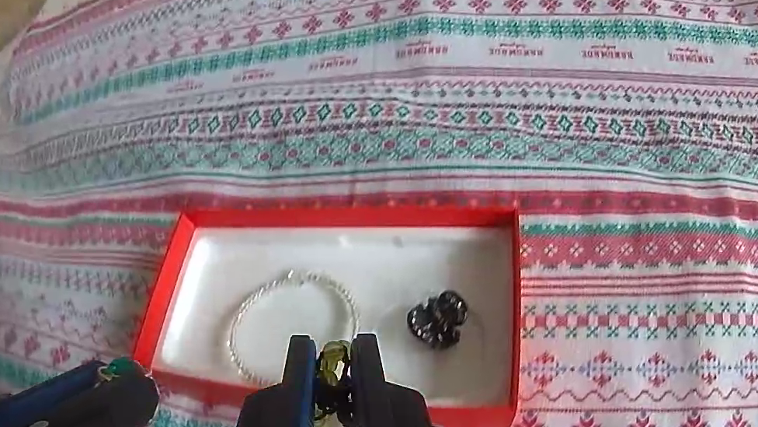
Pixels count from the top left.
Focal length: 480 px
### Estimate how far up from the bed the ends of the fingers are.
10.5 cm

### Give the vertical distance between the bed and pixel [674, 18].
1.7 cm

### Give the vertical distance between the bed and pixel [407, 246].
2.8 cm

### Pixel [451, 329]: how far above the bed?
3.7 cm

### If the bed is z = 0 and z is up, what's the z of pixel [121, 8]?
2.4 cm

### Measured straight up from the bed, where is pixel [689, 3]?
2.1 cm

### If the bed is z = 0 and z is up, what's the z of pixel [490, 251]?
3.3 cm

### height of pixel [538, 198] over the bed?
0.0 cm

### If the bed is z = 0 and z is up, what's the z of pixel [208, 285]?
2.2 cm

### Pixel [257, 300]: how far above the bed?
2.2 cm

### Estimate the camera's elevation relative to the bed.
23.1 cm

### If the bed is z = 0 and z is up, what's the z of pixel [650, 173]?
0.0 cm

